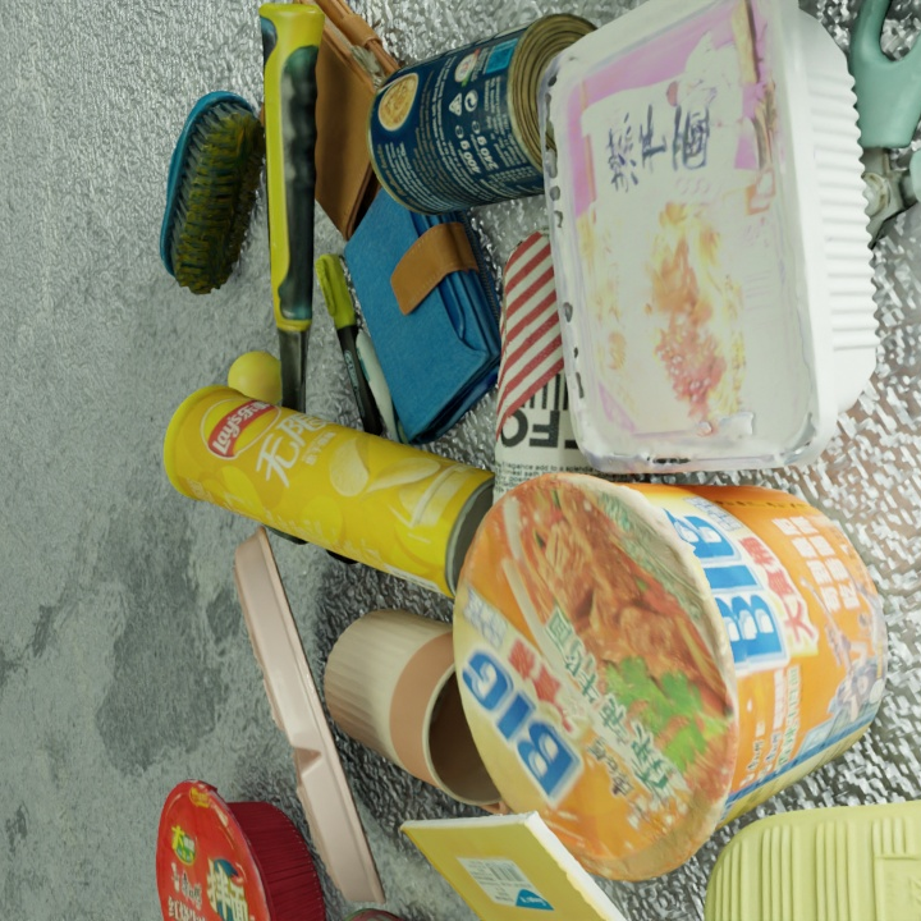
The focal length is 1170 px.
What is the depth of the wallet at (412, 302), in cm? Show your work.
Edge pixels: (381, 190), (456, 424)
True size across the view: about 13.5 cm
Size in the image = sqrt((456 - 381)^2 + (424 - 190)^2) = 246 px
Depth = focal length * true size / size in the image = 1170 * 13.5 / 246 = 64.2 cm
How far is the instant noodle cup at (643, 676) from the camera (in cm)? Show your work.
Edge pixels: (454, 665), (887, 665)
True size across the view: about 17.0 cm
Size in the image = 887 - 454 = 433 px
Depth = focal length * true size / size in the image = 1170 * 17.0 / 433 = 45.9 cm
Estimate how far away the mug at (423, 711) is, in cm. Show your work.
Edge pixels: (402, 611), (461, 802)
True size across the view: about 10.8 cm
Size in the image = sqrt((461 - 402)^2 + (802 - 611)^2) = 200 px
Depth = focal length * true size / size in the image = 1170 * 10.8 / 200 = 63.2 cm
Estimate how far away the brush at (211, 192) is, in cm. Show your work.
Edge pixels: (232, 93), (192, 292)
True size across the view: about 14.3 cm
Size in the image = sqrt((232 - 192)^2 + (292 - 93)^2) = 203 px
Depth = focal length * true size / size in the image = 1170 * 14.3 / 203 = 82.4 cm
